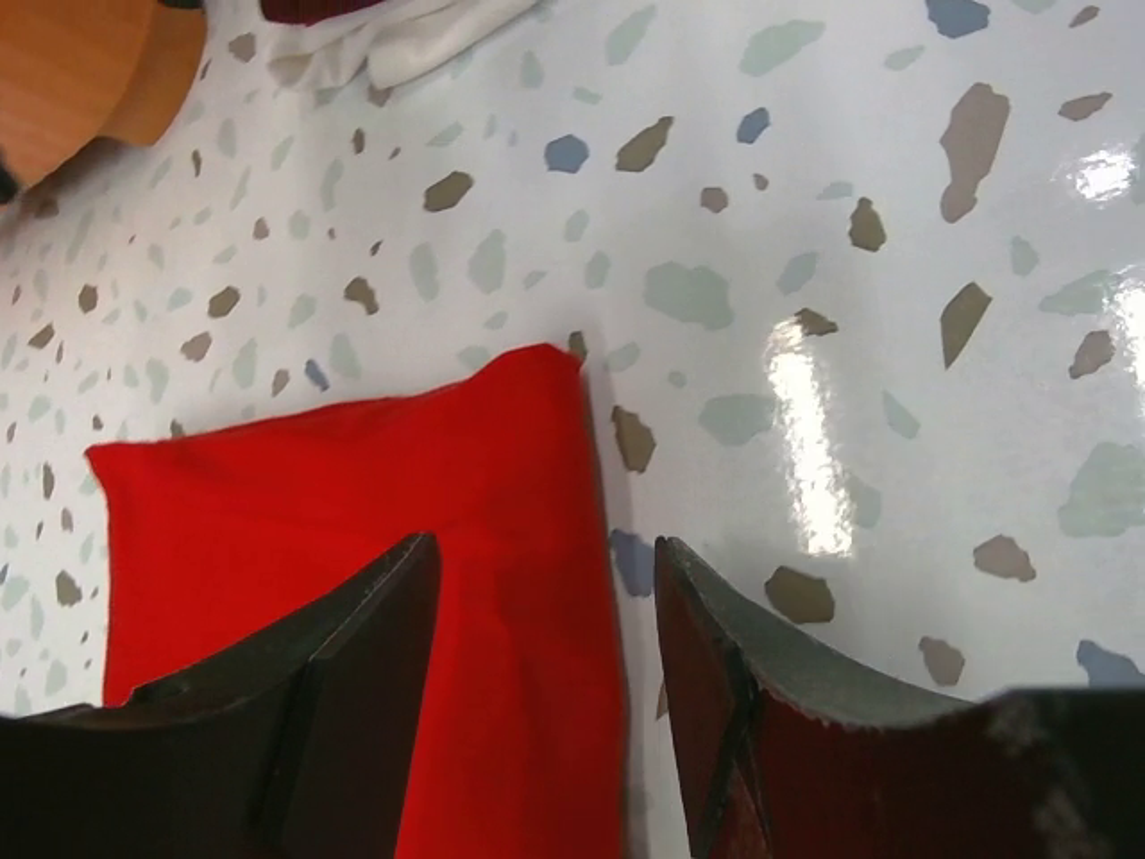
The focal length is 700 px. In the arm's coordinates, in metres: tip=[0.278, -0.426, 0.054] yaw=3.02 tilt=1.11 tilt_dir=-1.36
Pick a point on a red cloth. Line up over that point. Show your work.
Red cloth: at (240, 523)
Where the gripper would land: (631, 550)
Gap right in the image ≈ -0.135 m
Gap up in the image ≈ 0.009 m
Image right, in the arm's axes = (cos(yaw), sin(yaw)) = (cos(3.02), sin(3.02)) = (-0.993, 0.121)
Image up, in the arm's axes = (-sin(yaw), cos(yaw)) = (-0.121, -0.993)
Move = gap right · image right + gap up · image up = -0.135 · (-0.993, 0.121) + 0.009 · (-0.121, -0.993) = (0.133, -0.025) m
Goal = tip + move = (0.278, -0.426) + (0.133, -0.025) = (0.411, -0.451) m
Distance to move = √(0.133² + (-0.025)²) = 0.135 m
Lined up to begin with (within 0.02 m)? 0.135 ≥ 0.02, so no
